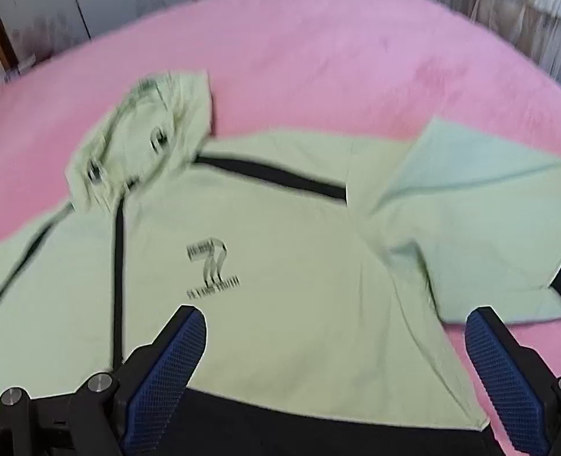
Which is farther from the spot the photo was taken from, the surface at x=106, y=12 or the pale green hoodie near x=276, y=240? the surface at x=106, y=12
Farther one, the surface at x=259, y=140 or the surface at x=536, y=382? the surface at x=259, y=140
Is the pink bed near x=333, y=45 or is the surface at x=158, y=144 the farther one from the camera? the pink bed near x=333, y=45
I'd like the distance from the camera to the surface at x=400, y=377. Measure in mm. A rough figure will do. 231 millimeters
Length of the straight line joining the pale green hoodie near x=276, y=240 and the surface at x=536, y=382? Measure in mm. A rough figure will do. 278 millimeters
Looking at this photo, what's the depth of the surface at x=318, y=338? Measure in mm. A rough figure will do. 261 millimeters
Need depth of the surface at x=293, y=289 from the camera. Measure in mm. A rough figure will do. 293 millimeters
